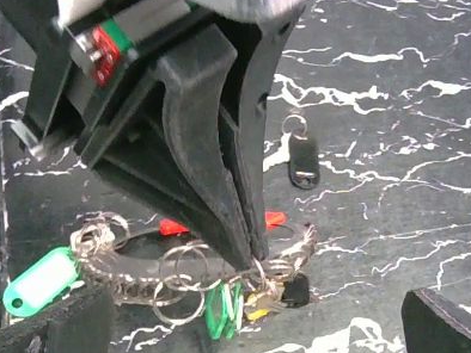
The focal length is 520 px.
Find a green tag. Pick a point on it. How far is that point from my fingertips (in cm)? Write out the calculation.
Where the fingertips would meet: pixel (255, 298), depth ≈ 14.9 cm
Green tag: pixel (41, 284), depth ≈ 28.6 cm
Ahead = object depth - fingertip depth = 28.6 - 14.9 = 13.7 cm
Right of the fingertips ≈ -12.6 cm
Down from the fingertips ≈ 0.9 cm
Distance = sqrt(ahead^2 + right^2 + down^2) = sqrt(13.7^2 + (-12.6)^2 + 0.9^2) = 18.6 cm
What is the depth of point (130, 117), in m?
0.152
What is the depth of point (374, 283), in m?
0.345
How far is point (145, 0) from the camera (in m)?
0.125
